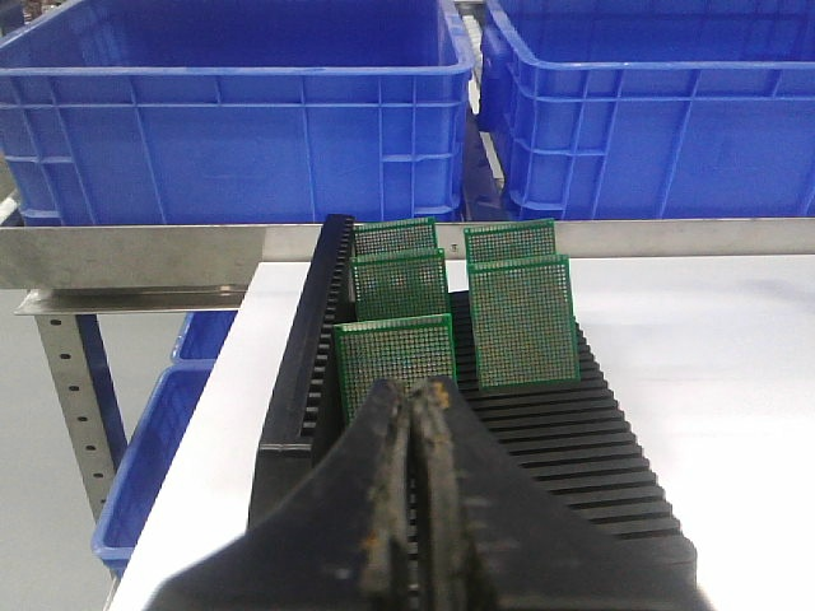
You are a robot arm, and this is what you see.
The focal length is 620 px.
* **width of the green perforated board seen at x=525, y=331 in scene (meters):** 0.06
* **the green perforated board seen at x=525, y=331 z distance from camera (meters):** 0.37
